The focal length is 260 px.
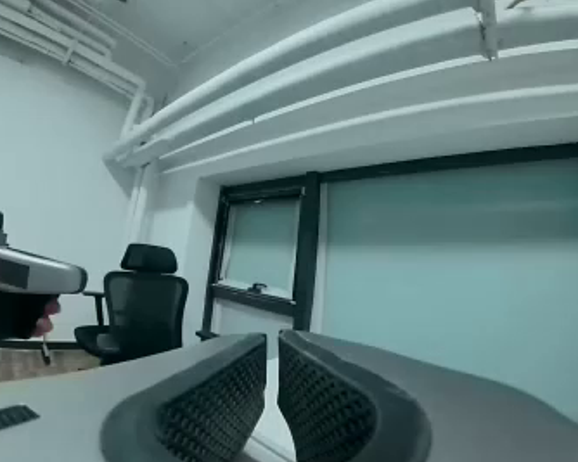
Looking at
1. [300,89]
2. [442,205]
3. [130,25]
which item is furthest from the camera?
[130,25]

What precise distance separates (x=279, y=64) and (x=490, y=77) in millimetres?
980

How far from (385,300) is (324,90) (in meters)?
1.193

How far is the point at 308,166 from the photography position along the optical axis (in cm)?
168.3

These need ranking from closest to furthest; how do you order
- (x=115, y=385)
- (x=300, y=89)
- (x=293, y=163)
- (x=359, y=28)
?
(x=115, y=385)
(x=359, y=28)
(x=300, y=89)
(x=293, y=163)

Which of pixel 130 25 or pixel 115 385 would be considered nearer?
pixel 115 385

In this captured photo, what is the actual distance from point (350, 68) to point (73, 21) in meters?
2.522

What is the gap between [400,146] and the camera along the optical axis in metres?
1.256

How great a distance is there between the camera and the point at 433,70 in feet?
3.212

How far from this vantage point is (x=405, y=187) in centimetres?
148.4

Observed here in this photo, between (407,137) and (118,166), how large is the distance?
270.2cm

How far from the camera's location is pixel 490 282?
1159 mm

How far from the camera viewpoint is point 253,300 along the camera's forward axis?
6.363 ft

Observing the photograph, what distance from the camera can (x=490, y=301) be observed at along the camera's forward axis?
114.6 cm

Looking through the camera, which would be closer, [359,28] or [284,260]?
[359,28]

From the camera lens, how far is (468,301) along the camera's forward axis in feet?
3.977

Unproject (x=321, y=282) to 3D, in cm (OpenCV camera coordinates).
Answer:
(20.9, 34.1, 170.2)

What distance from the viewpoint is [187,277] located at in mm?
2052

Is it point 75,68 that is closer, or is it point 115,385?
point 115,385

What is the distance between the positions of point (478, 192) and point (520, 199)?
0.224 meters

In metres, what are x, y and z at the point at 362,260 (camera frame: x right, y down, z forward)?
(0.451, 0.184, 1.584)

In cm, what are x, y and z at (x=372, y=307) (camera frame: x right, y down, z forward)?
(49.4, 45.4, 150.4)

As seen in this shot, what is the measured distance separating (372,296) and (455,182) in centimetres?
81.0
